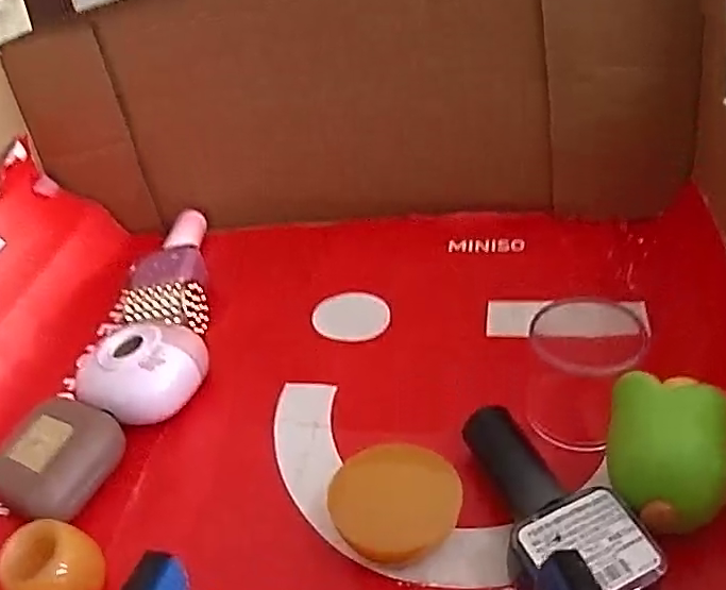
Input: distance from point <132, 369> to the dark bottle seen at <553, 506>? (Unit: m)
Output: Close to 0.153m.
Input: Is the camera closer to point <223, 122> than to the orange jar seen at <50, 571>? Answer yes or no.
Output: No.
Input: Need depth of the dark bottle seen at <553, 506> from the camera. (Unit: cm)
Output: Roughly 16.0cm.
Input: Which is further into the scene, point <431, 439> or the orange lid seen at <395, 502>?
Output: Point <431, 439> is more distant.
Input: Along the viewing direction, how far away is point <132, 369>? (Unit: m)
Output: I'd estimate 0.226m.
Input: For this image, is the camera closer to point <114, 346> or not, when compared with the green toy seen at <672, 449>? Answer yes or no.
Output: No.
